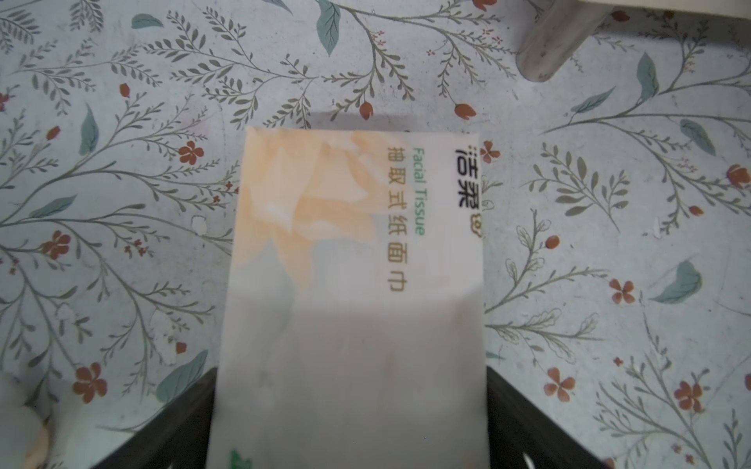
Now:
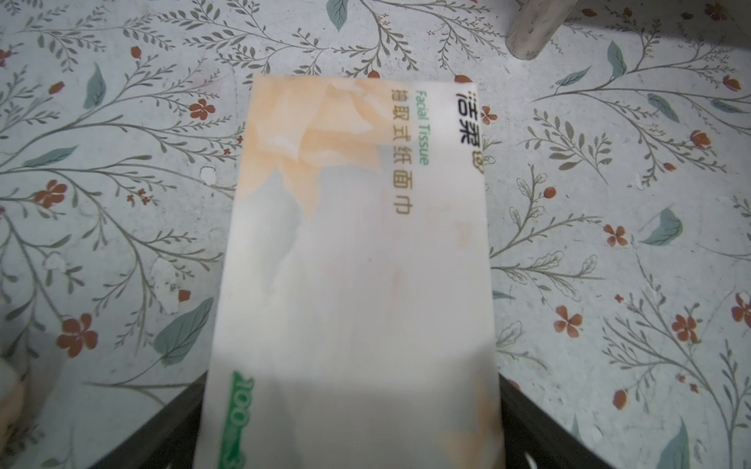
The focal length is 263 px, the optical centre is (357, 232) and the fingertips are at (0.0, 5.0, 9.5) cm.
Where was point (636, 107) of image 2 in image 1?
[665, 137]
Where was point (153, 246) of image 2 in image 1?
[151, 298]
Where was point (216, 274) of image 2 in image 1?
[210, 329]
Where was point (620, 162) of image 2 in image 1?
[638, 206]
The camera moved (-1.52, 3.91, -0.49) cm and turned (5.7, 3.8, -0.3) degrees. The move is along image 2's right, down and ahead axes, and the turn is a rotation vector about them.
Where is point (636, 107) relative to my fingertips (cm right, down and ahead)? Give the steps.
Same point in image 1: (665, 137)
Lens distortion: small
Corrected for the turn = (665, 137) rotated by (-5.7, -3.8, 0.3) degrees = (619, 172)
Shift in y = 172 - 107 = 65 px
Pixels from centre = 172 - 232 = -60 px
Depth = (focal length · move down - pixels from centre · move ahead) / shift = (263 · 3.91 - (-60) · (-0.49)) / 65 = (1028.33 - 29.4) / 65 = 998.93 / 65 = 15.4 cm
Right of the camera ≈ 16.4 cm
Down from the camera ≈ -6.9 cm
Offset = (right, down, depth) - fingertips = (16.4, -6.9, 15.4) - (0.0, 5.0, 9.5) = (16.4, -11.9, 5.9) cm
Between the fingers? no
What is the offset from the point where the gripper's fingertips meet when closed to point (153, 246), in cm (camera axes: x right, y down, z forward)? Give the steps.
Same point in image 1: (151, 298)
Lens distortion: small
Corrected for the turn = (151, 298) rotated by (-5.7, -3.8, 0.3) degrees = (113, 330)
Shift in y = 330 - 246 = 84 px
Pixels from centre = 330 - 232 = 98 px
Depth = (focal length · move down - pixels from centre · move ahead) / shift = (263 · 3.91 - 98 · (-0.49)) / 84 = (1028.33 - (-48.02)) / 84 = 1076.35 / 84 = 12.8 cm
Right of the camera = (x - centre x) · depth / focal length = (153 - 357) · 12.8 / 263 = -9.9 cm
Down from the camera = (y - centre y) · depth / focal length = (246 - 232) · 12.8 / 263 = 0.7 cm
Offset = (right, down, depth) - fingertips = (-9.9, 0.7, 12.8) - (0.0, 5.0, 9.5) = (-9.9, -4.3, 3.3) cm
Between the fingers? no
